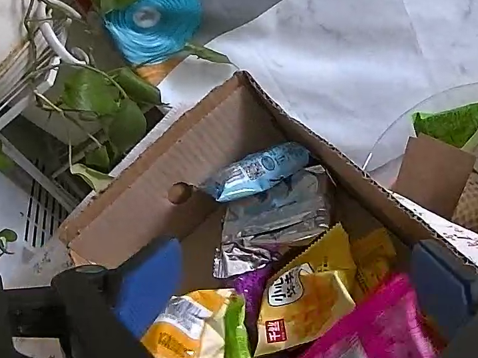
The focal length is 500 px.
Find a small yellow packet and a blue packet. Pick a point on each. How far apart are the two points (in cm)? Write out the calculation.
Small yellow packet: at (303, 298), depth: about 26.2 cm
Blue packet: at (263, 170), depth: about 33.0 cm
Offset in the image plane: about 7.0 cm
Depth offset = 33.0 - 26.2 = 6.8 cm
Distance = sqrt(offset in the image plane^2 + depth offset^2) = sqrt(7.0^2 + 6.8^2) = 9.8 cm
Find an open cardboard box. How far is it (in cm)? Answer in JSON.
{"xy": [191, 143], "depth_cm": 36.3}
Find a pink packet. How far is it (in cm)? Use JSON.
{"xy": [370, 336], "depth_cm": 21.0}
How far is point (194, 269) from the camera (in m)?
0.364
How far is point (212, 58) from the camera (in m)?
0.556
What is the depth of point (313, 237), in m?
0.302
